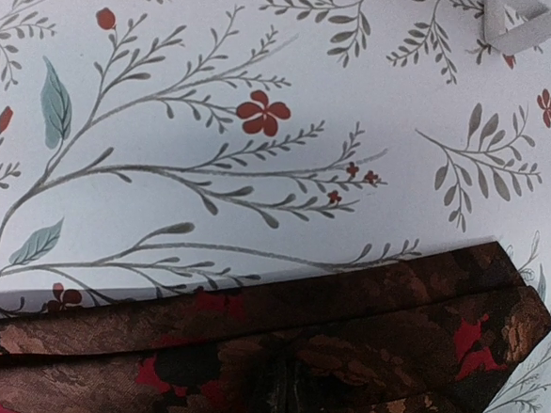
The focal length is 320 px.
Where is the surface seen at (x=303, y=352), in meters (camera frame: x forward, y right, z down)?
(0.088, 0.008, 0.043)

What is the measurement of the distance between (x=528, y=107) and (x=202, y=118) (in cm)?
13.0

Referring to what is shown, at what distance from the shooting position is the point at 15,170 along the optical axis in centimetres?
8.4

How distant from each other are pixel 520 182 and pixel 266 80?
0.349 ft

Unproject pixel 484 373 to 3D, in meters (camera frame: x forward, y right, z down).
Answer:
(0.087, 0.074, 0.060)

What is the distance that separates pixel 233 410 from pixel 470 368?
81 millimetres

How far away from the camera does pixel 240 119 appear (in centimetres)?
9.1

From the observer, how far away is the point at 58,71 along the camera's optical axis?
0.08m

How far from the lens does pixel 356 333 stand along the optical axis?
90 mm

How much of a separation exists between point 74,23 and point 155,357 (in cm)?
11.2

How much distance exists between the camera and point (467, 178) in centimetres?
10.1

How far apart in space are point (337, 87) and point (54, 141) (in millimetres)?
92

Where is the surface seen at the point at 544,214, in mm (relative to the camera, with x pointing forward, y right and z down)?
(107, 118, 4)

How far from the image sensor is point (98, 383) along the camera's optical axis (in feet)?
0.27

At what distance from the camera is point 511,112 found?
3.99 inches

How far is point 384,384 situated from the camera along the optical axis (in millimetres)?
89

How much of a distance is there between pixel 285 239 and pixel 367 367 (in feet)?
0.16

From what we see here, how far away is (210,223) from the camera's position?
9.3 centimetres
